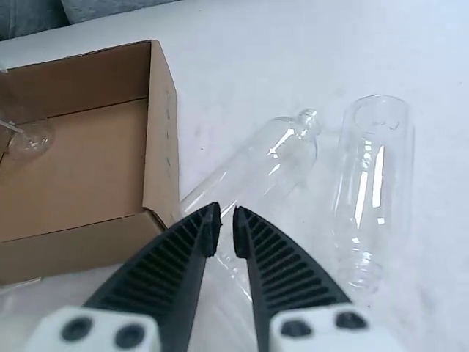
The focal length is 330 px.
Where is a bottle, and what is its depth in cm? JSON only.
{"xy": [371, 199], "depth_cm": 21.8}
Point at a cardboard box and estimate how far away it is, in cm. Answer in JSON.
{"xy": [82, 205], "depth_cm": 24.2}
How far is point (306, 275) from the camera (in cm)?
9.5
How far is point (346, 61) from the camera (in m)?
0.314
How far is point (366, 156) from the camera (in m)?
0.241
